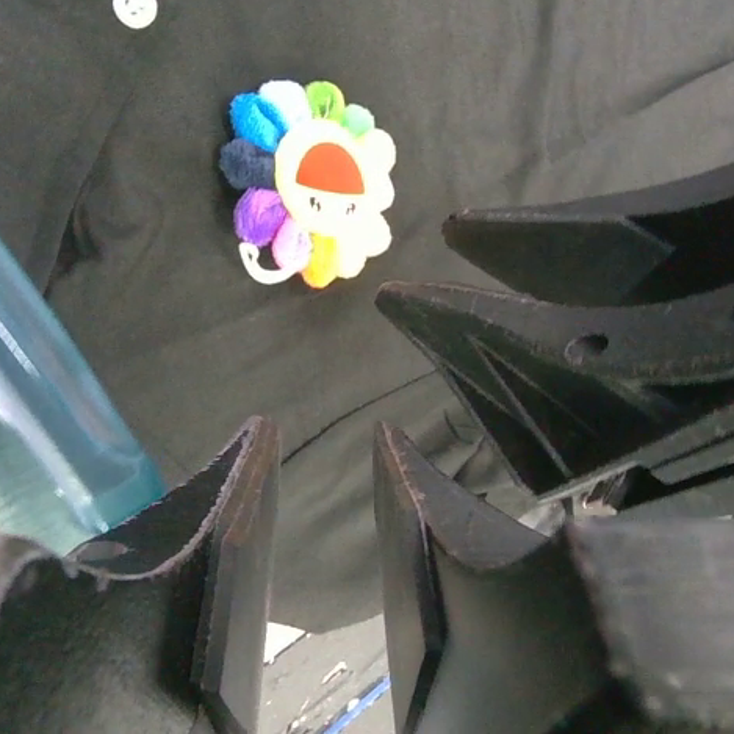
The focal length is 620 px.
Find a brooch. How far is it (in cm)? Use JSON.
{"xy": [310, 161], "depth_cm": 20.6}
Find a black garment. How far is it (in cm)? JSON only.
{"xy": [518, 93], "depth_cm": 28.6}
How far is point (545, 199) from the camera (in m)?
0.309
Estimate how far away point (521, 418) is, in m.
0.173
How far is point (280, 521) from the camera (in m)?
0.247
